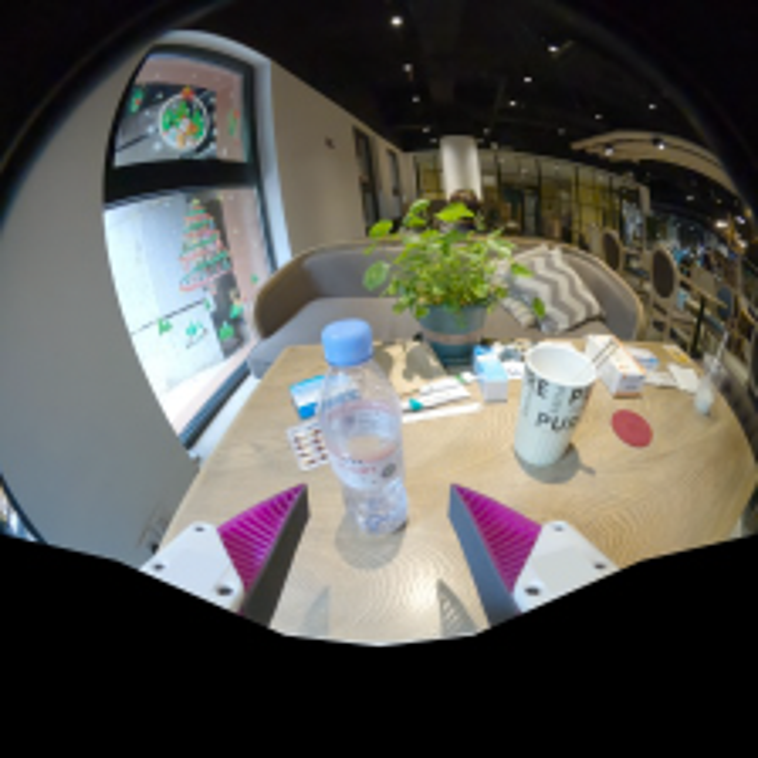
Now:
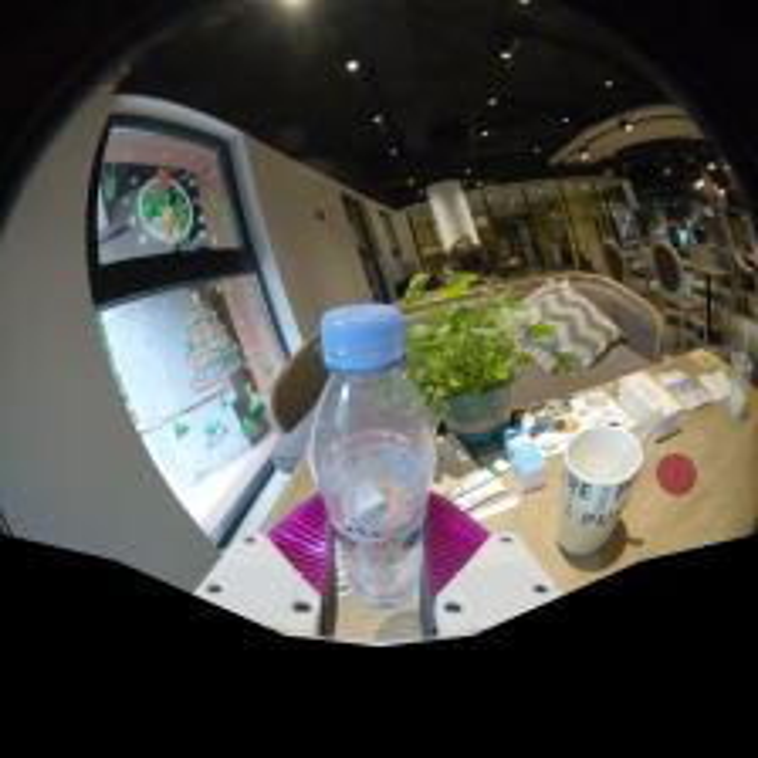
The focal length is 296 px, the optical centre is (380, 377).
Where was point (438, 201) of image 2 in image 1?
[449, 152]
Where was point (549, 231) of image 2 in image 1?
[555, 207]
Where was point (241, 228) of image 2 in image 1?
[252, 145]
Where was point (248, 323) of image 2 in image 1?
[242, 232]
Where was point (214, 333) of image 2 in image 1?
[209, 237]
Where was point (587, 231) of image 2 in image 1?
[593, 218]
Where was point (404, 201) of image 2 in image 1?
[415, 145]
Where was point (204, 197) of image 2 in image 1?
[221, 113]
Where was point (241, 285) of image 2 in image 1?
[241, 197]
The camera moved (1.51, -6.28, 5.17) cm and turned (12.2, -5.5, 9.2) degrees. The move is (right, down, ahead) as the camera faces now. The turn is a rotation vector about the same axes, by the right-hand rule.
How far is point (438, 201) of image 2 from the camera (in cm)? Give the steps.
Same point in image 1: (449, 152)
Lens distortion: too large to triangulate
Depth by eye ≈ 444.3 cm
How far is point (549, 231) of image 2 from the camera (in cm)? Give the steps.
Same point in image 1: (555, 207)
Lens distortion: too large to triangulate
Depth by eye ≈ 492.7 cm
